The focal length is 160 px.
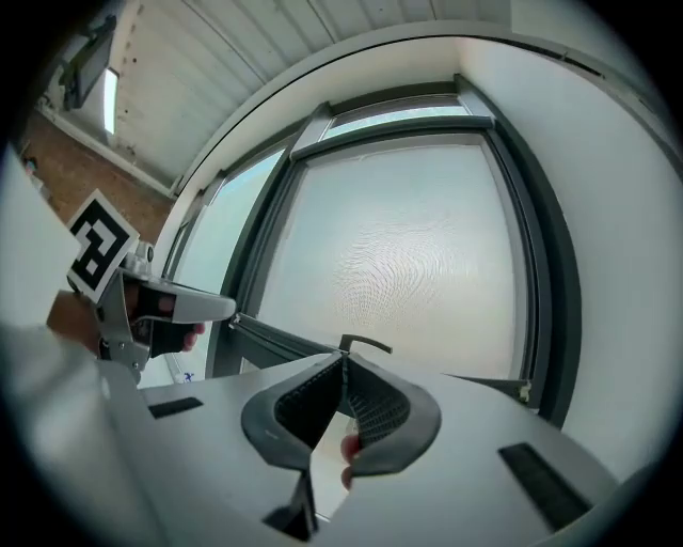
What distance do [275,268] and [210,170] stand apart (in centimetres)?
227.6

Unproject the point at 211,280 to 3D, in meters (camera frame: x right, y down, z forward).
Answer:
(-0.785, 0.035, 0.789)

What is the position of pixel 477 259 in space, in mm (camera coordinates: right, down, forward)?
(316, -37, 320)

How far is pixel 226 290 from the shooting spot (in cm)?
49.9

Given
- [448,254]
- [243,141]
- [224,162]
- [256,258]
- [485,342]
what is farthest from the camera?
[224,162]

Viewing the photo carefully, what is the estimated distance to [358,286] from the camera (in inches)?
16.65

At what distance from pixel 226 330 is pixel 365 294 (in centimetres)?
50.3

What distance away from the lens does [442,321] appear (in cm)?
31.8

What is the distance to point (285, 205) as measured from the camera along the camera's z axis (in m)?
0.627

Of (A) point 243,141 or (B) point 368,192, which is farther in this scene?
(A) point 243,141

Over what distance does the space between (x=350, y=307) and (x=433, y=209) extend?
0.354 metres

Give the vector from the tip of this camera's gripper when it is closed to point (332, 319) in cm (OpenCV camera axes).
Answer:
(-2.7, 7.0, 31.6)

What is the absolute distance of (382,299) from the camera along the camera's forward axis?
388 millimetres

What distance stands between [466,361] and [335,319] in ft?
1.075

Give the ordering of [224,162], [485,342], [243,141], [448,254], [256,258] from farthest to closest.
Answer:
[224,162] > [243,141] > [256,258] > [448,254] > [485,342]

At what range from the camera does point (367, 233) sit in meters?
0.462

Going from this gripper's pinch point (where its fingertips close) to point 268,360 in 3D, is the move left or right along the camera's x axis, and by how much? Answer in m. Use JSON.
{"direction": "left", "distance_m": 0.208}

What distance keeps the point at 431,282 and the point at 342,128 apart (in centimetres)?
102.2

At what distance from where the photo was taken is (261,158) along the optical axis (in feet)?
3.713

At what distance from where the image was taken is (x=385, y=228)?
17.44 inches

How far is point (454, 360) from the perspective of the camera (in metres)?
0.281

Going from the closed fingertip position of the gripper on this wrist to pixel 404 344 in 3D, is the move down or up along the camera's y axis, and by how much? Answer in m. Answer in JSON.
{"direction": "down", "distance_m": 0.105}

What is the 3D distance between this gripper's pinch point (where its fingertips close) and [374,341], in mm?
278

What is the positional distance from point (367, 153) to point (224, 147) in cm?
178.7

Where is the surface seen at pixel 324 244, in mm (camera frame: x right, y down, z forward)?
(-65, -98, 514)

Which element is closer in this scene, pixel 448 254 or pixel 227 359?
pixel 448 254

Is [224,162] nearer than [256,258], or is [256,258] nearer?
[256,258]
